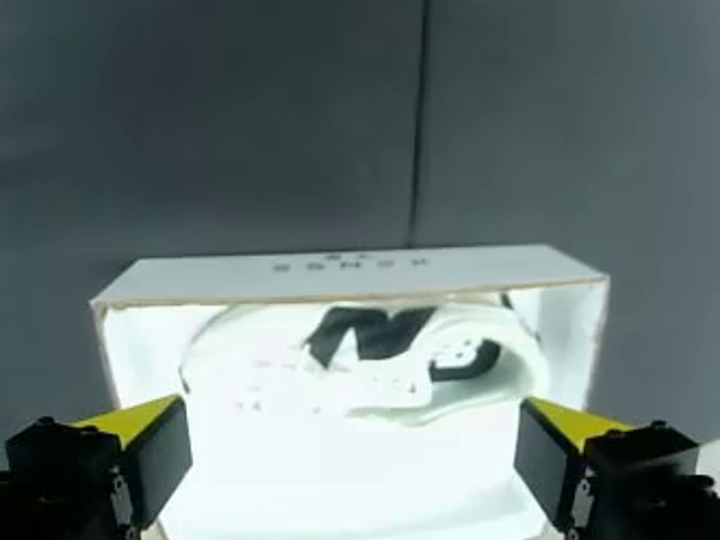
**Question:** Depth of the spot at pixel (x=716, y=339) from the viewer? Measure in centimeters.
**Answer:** 48.0

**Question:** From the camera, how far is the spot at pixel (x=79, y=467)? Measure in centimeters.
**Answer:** 6.6

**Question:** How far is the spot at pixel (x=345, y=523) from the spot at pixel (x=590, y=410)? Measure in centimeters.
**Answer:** 31.2

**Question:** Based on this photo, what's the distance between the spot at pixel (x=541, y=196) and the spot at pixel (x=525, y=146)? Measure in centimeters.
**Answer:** 4.8

